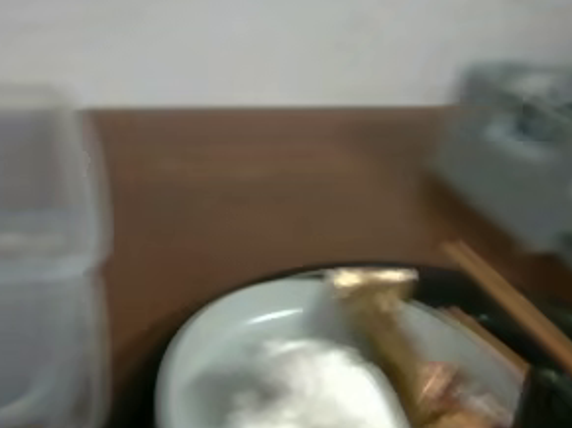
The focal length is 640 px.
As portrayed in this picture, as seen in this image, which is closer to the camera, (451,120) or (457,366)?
(457,366)

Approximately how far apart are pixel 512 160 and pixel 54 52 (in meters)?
0.41

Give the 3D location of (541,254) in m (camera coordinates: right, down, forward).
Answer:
(0.195, 0.030, 0.522)

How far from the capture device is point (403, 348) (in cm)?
34.5

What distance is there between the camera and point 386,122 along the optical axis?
2.334ft

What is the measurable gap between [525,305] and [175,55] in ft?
1.27

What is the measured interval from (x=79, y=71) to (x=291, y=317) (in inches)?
13.67

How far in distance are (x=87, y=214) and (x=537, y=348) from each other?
11.18 inches

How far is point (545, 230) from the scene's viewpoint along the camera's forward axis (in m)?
0.52

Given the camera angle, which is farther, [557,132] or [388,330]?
[557,132]

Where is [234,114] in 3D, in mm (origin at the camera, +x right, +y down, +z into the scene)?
(-54, -103, 654)

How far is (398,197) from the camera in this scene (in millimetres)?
565

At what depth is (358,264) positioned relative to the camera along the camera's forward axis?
1.491 feet

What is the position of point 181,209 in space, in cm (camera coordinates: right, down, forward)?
(-8.0, -0.4, 48.2)

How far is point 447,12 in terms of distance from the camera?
719mm

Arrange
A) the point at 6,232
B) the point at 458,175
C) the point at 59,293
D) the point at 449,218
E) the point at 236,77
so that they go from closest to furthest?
the point at 59,293 → the point at 6,232 → the point at 449,218 → the point at 458,175 → the point at 236,77

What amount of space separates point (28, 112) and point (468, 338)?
11.24 inches

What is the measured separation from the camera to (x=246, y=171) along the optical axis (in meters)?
0.55

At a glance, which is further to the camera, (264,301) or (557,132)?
(557,132)

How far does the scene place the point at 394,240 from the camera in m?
0.50

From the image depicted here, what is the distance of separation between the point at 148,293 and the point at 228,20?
0.33m

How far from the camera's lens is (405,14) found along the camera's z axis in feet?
2.29

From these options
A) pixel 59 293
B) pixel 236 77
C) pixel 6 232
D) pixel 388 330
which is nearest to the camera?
pixel 59 293
